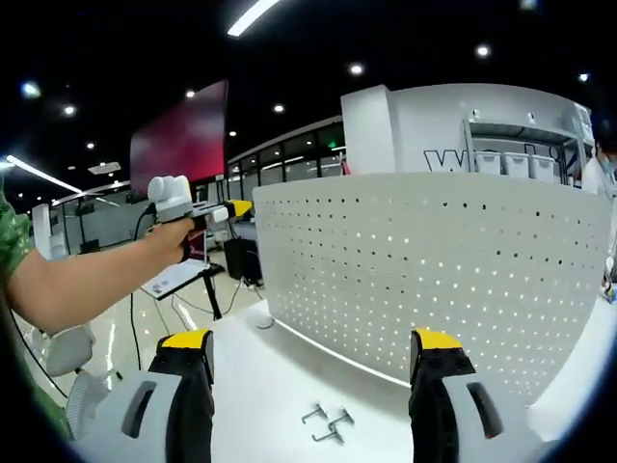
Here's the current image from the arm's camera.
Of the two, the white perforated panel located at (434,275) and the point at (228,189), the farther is the point at (228,189).
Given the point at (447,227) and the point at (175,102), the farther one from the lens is the point at (175,102).
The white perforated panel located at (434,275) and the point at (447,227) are 7cm apart.
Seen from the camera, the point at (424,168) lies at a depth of 223cm.
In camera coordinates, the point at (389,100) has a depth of 213cm.
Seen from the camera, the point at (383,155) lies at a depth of 232cm.
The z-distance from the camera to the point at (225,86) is 48cm.
